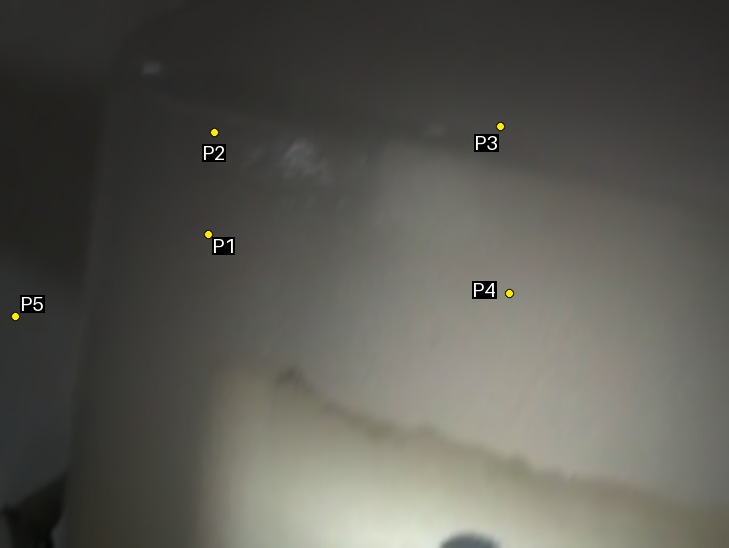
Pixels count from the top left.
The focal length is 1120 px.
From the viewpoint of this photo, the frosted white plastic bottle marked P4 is 6.9 cm away.
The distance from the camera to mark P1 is 6.9 cm.
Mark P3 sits 6.9 cm from the camera.
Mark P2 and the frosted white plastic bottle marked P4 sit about 2.1 cm from each other.
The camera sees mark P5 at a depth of 72.0 cm.
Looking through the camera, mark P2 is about 6.9 cm away.
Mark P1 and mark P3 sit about 1.9 cm from each other.
